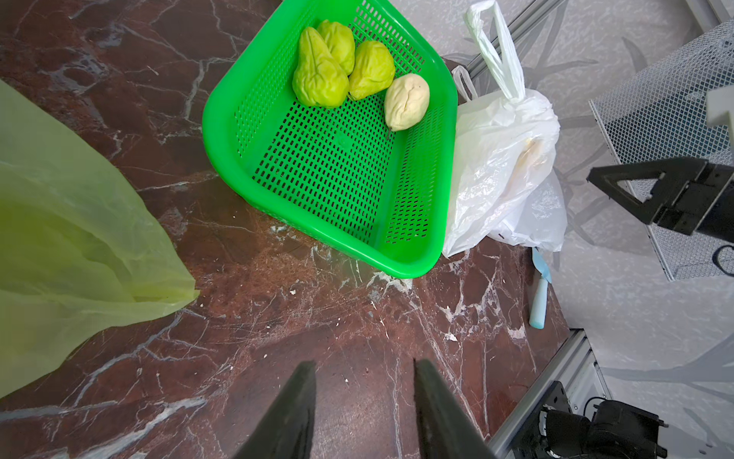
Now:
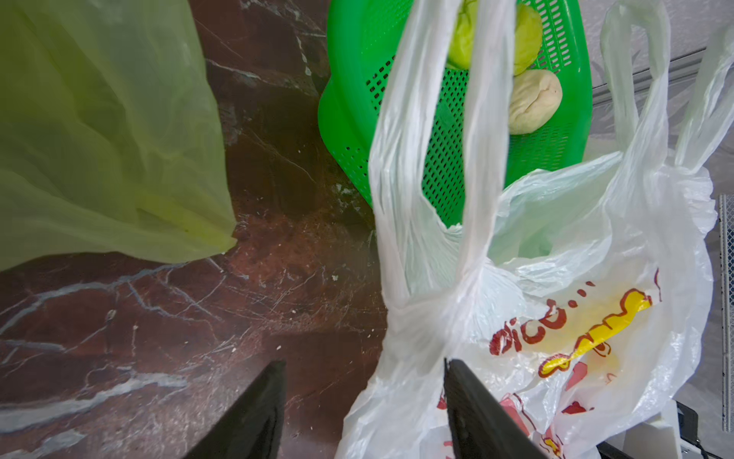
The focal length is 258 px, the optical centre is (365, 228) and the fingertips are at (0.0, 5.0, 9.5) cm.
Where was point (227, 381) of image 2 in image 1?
[233, 391]
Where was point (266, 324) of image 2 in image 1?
[250, 343]
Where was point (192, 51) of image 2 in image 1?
[131, 201]
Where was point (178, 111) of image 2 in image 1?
[135, 232]
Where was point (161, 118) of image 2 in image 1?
[126, 240]
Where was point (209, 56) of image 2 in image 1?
[150, 185]
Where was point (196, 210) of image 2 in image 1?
[168, 283]
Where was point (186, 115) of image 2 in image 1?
[140, 232]
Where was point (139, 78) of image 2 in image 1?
[108, 227]
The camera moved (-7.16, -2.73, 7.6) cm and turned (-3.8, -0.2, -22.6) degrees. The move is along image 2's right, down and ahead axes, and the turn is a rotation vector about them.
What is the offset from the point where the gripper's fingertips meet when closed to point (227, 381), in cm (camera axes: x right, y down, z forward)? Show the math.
Same point in image 1: (233, 391)
Lens distortion: small
Without the rotation = (233, 391) rotated by (3.8, 0.2, 22.6) degrees = (191, 308)
Shift in y = 308 - 381 = -73 px
Pixels from centre = 308 - 228 = 80 px
Depth = (focal length * move down - pixels from centre * move ahead) / shift = (258 * (-2.73) - 80 * 7.6) / (-73) = (-704.34 - 608) / (-73) = -1312.34 / (-73) = 18.0 cm
Right of the camera ≈ -9.7 cm
Down from the camera ≈ 10.1 cm
From the fingertips = (right, down, depth) - fingertips = (-9.7, 10.1, 18.0) - (0.0, 5.0, 9.5) = (-9.7, 5.1, 8.5) cm
Would closing now pinch that exact spot? no
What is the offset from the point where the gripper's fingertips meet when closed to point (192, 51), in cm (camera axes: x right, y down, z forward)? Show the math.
Same point in image 1: (131, 201)
Lens distortion: small, but non-square pixels can throw off triangulation
Depth by eye ≈ 9.8 cm
Right of the camera ≈ -6.6 cm
Down from the camera ≈ -6.3 cm
From the fingertips = (right, down, depth) - fingertips = (-6.6, -6.3, 9.8) - (0.0, 5.0, 9.5) = (-6.6, -11.3, 0.3) cm
Would closing now pinch that exact spot? no
